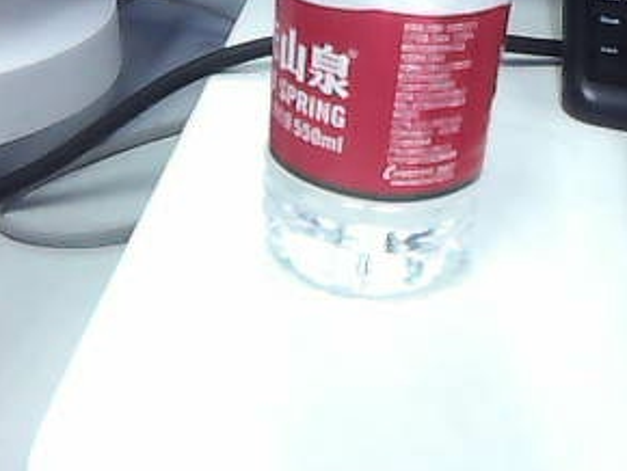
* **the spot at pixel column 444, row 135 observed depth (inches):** 10
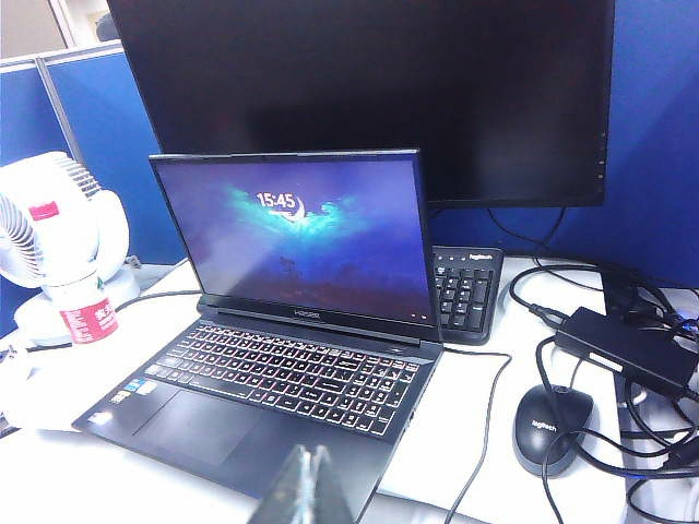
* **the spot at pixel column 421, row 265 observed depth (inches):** 21
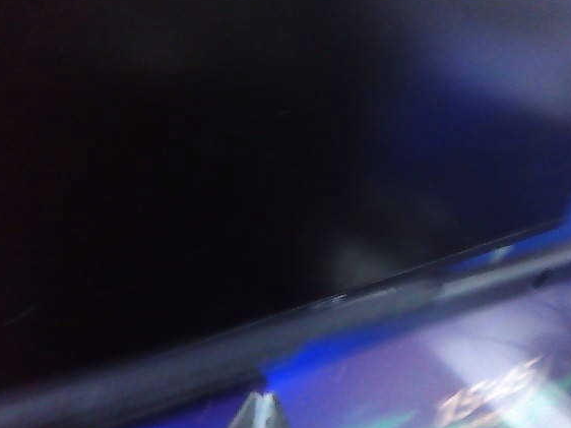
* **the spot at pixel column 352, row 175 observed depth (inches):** 10
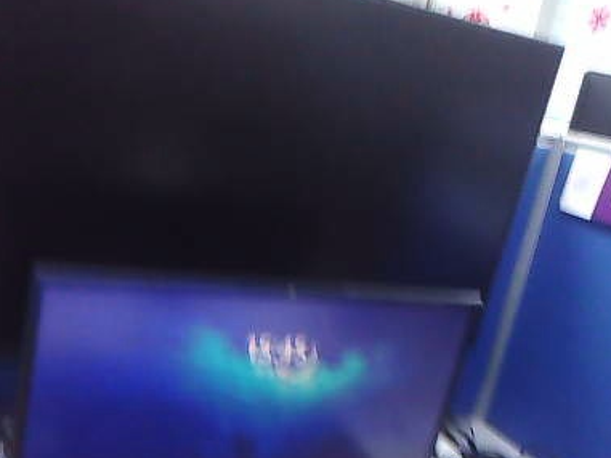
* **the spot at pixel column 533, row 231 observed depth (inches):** 42
